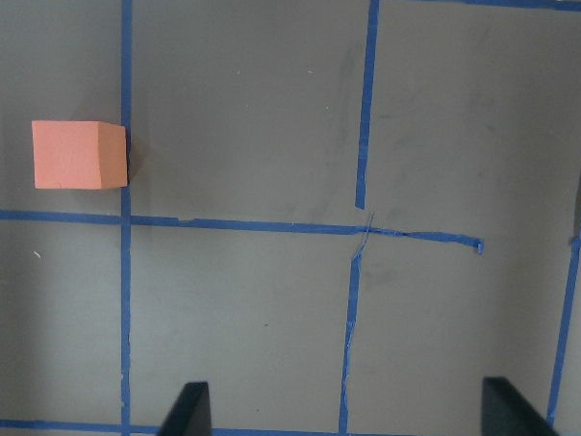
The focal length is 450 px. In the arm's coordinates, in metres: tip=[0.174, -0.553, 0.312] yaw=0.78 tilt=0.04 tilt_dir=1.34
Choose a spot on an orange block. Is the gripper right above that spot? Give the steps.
Orange block: at (80, 155)
Where the gripper would land: (314, 258)
Offset right in the image: about -0.211 m
Offset up in the image: about 0.108 m
Image right, in the arm's axes = (cos(yaw), sin(yaw)) = (cos(0.78), sin(0.78)) = (0.711, 0.703)
Image up, in the arm's axes = (-sin(yaw), cos(yaw)) = (-0.703, 0.711)
Move = offset right * image right + offset up * image up = -0.211 * (0.711, 0.703) + 0.108 * (-0.703, 0.711) = (-0.226, -0.072) m
Target = tip + move = (0.174, -0.553) + (-0.226, -0.072) = (-0.052, -0.625) m
Distance to move = sqrt((-0.226)^2 + (-0.072)^2) = 0.237 m
Lined up (within 0.02 m)? 0.237 >= 0.02, so no
